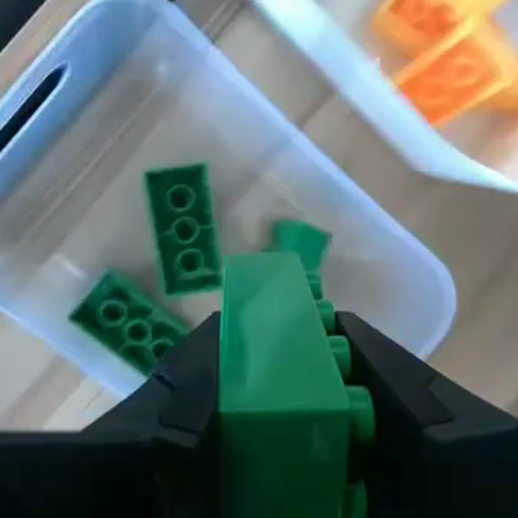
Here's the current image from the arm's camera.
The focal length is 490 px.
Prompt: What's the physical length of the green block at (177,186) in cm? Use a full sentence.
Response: The longest measurement of the green block at (177,186) is around 6.2 centimeters.

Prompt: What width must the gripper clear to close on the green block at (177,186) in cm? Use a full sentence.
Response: The real width of the green block at (177,186) is roughly 3.0 centimeters.

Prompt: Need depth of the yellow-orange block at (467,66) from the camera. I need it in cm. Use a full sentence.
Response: From where the picture was taken, the yellow-orange block at (467,66) is about 22.6 centimeters away.

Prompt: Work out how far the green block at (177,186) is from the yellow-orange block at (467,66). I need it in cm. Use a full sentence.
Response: The green block at (177,186) and the yellow-orange block at (467,66) are 14.8 centimeters apart.

